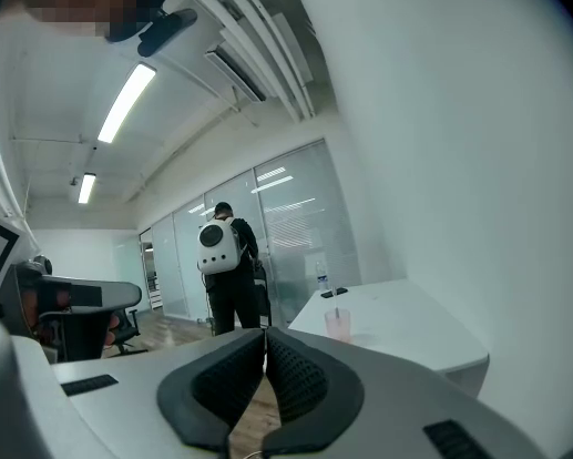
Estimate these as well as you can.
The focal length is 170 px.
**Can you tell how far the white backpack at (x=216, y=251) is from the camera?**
1.04 m

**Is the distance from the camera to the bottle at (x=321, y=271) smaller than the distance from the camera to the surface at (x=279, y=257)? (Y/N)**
Y

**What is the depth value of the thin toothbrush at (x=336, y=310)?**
0.48 m

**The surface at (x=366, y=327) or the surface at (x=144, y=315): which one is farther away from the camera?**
the surface at (x=144, y=315)

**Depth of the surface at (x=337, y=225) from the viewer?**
1.92 m

